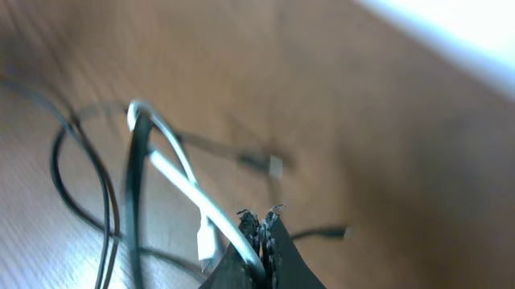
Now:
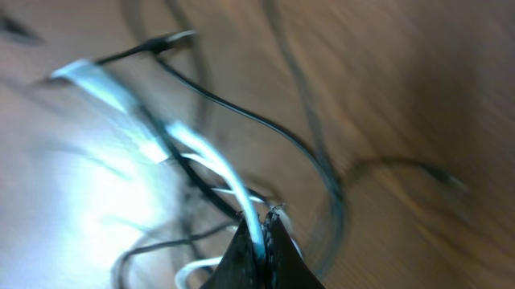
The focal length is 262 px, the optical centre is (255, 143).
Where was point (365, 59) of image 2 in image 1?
[274, 187]
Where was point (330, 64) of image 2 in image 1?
[240, 195]
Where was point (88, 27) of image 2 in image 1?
[12, 183]
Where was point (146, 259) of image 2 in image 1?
out of view
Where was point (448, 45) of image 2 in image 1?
[350, 165]
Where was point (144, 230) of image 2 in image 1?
out of view
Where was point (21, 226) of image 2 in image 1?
out of view
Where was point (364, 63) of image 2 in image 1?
[274, 190]
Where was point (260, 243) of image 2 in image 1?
on the gripper
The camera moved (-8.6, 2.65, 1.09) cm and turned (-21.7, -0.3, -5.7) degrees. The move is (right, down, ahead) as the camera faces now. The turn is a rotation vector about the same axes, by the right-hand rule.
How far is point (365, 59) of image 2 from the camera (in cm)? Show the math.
Same point in image 1: (274, 187)
Lens distortion: small
With the camera's turn undone = (274, 187) rotated by (21.7, 0.3, 5.7) degrees = (276, 88)
Disparity in x = 276 − 365 = -89 px
Pixels from centre = 276 − 255 = 21 px
Depth = (focal length × move right − pixels from centre × move ahead) / disparity = (262 × (-8.6) − 21 × 1.09) / (-89) = (-2253.2 − 22.89) / (-89) = -2276.09 / (-89) = 25.6 cm
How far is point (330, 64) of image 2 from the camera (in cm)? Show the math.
Same point in image 1: (240, 195)
Lens distortion: small
With the camera's turn undone = (240, 195) rotated by (21.7, 0.3, 5.7) degrees = (241, 93)
Disparity in x = 241 − 330 = -89 px
Pixels from centre = 241 − 255 = -14 px
Depth = (focal length × move right − pixels from centre × move ahead) / disparity = (262 × (-8.6) − (-14) × 1.09) / (-89) = (-2253.2 − (-15.26)) / (-89) = -2237.94 / (-89) = 25.1 cm
